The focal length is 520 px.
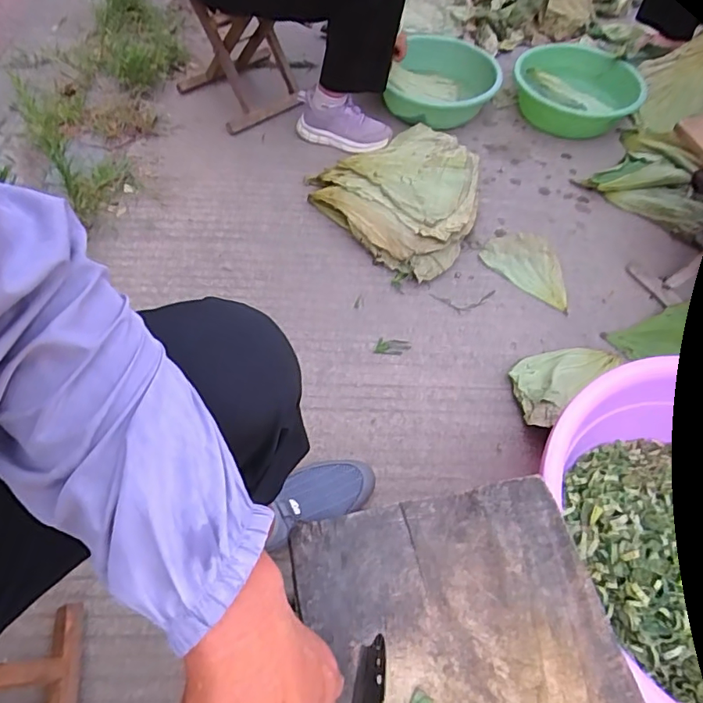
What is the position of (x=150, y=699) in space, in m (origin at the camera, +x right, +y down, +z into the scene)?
(-0.263, 0.455, 0.681)

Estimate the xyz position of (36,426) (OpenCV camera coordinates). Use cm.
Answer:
(-16.5, 3.9, 27.2)

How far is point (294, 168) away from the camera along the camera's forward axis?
132.8 centimetres

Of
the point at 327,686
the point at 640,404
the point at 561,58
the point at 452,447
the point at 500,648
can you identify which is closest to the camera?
the point at 327,686

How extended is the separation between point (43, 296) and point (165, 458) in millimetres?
107

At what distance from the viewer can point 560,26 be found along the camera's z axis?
1.699 metres

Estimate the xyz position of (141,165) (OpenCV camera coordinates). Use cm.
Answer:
(-51.5, -45.5, 127.8)

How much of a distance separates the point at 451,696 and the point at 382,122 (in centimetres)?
124.1

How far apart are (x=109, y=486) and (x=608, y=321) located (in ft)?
3.402

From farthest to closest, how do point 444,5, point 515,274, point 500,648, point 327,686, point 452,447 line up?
1. point 444,5
2. point 515,274
3. point 452,447
4. point 500,648
5. point 327,686

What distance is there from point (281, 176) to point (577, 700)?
1.170 metres

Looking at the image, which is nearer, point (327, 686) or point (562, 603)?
point (327, 686)

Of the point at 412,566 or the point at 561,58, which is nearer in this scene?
the point at 412,566

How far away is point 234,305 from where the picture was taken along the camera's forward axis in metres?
0.405

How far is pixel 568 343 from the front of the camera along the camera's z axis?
101.9 cm

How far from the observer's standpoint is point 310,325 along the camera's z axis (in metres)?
1.025

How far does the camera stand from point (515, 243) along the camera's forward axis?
1.154 m

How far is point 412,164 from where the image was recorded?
47.61 inches

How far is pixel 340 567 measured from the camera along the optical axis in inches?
20.28

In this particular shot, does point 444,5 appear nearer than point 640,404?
No

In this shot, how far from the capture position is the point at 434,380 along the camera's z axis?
972mm

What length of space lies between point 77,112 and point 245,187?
50.0 centimetres

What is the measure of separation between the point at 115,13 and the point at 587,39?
57.58 inches
